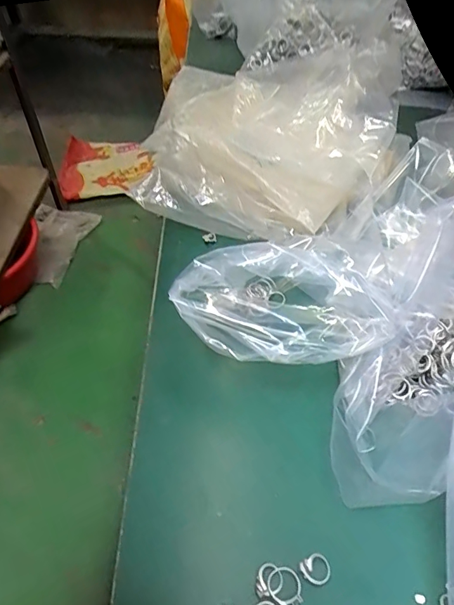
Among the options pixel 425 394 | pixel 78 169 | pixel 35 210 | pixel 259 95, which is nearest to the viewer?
pixel 425 394

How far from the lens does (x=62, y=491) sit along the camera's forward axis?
1.06 meters

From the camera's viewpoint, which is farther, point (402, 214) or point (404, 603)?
point (402, 214)

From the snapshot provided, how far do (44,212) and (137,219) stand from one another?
0.30 metres

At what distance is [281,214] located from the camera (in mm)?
555

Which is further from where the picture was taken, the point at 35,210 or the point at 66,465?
the point at 35,210

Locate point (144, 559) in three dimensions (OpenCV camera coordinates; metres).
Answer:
(-0.063, 0.198, 0.343)

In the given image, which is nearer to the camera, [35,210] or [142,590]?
[142,590]

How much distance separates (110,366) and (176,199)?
2.487 feet

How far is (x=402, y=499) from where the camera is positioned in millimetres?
347

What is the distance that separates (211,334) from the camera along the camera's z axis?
0.37 meters

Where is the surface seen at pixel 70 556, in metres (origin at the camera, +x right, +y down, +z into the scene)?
(-0.353, 0.570, 0.998)

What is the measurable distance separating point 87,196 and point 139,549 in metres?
1.37

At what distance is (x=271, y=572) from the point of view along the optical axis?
1.059 feet

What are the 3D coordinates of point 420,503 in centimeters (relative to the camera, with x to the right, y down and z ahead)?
(15.5, 16.1, 35.6)

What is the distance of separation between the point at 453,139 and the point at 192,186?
464 mm

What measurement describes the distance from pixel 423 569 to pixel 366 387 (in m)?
0.14

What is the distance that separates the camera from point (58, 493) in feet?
3.47

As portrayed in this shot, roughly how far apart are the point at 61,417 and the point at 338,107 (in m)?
0.97

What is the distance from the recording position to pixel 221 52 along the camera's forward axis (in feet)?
3.19

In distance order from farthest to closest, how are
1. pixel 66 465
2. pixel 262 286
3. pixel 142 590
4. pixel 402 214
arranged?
pixel 66 465, pixel 402 214, pixel 262 286, pixel 142 590

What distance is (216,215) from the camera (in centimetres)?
54.8

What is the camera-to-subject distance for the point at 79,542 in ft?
3.31
